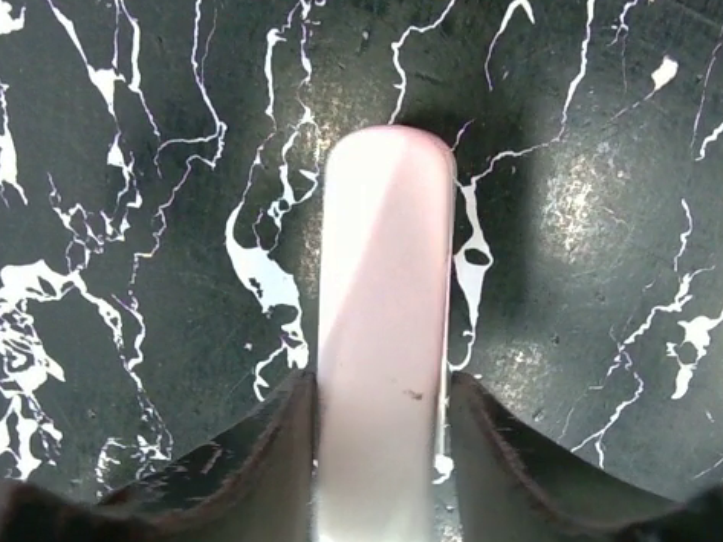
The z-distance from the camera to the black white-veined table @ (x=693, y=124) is 5.9 inches.
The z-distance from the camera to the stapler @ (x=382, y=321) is 5.3 inches.
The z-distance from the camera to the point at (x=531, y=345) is 6.9 inches.
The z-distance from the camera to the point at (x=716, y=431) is 6.7 inches.
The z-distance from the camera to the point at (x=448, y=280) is 5.3 inches.
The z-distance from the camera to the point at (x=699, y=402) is 6.7 inches.
